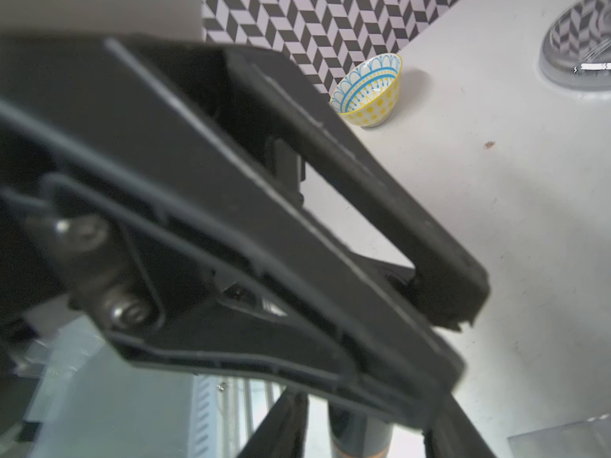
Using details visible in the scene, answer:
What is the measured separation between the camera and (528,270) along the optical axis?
188mm

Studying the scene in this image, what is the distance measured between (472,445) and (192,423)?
14.29 inches

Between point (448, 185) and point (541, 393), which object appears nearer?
point (541, 393)

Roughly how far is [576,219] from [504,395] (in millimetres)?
148

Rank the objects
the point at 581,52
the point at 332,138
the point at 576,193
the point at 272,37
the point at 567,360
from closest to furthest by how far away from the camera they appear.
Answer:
the point at 332,138 → the point at 567,360 → the point at 576,193 → the point at 581,52 → the point at 272,37

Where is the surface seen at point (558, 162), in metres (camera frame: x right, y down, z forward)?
(0.240, -0.060, 0.216)

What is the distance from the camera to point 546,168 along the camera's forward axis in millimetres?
220

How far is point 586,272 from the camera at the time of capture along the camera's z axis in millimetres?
163

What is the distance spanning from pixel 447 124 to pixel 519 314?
245mm

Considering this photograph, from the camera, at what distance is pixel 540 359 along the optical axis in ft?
0.52

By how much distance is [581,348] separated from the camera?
0.15m

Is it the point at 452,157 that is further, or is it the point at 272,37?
the point at 272,37

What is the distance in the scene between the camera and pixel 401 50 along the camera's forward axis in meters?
0.53

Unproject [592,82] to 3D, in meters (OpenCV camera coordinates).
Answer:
(0.293, -0.142, 0.229)

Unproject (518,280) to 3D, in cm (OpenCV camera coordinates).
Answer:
(17.5, 3.9, 18.9)

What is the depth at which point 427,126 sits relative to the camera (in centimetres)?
34.6

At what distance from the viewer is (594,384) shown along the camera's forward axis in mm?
134

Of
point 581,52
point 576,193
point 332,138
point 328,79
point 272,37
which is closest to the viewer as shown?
point 332,138

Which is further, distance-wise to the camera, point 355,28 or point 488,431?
point 355,28

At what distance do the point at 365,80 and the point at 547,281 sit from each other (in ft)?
1.29

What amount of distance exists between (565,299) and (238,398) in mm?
328

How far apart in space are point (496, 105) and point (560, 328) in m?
0.25

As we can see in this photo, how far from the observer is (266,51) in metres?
0.07
